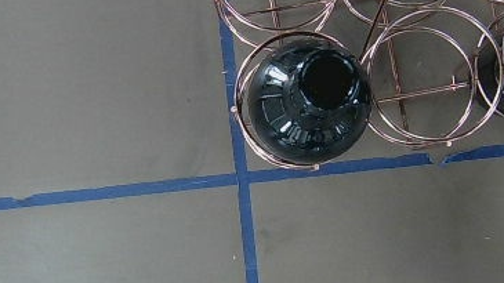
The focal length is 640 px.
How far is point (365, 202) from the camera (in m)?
0.52
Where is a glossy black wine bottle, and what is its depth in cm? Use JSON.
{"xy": [308, 98], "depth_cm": 26.8}
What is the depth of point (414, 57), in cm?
51.8
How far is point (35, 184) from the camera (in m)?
0.53
